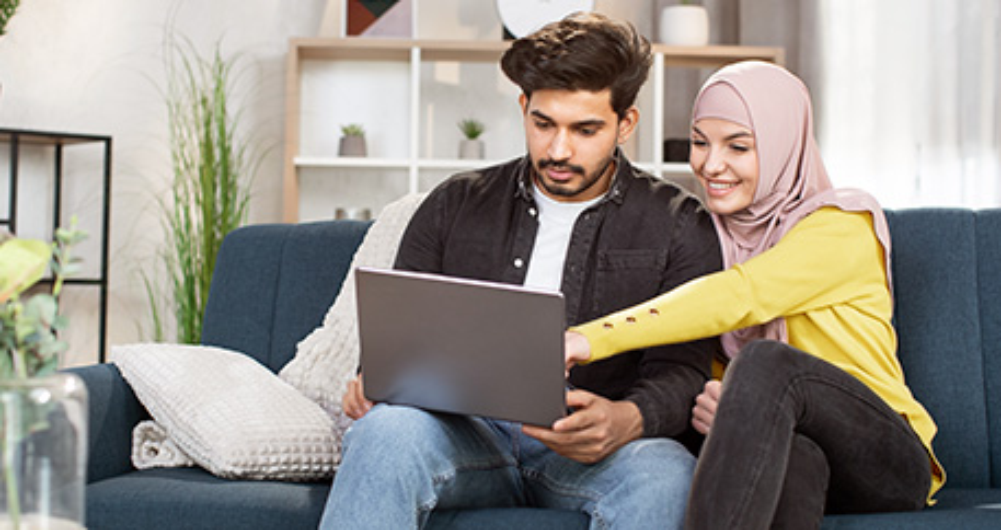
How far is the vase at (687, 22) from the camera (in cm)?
391.6
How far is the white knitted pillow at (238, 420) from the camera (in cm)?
187.3
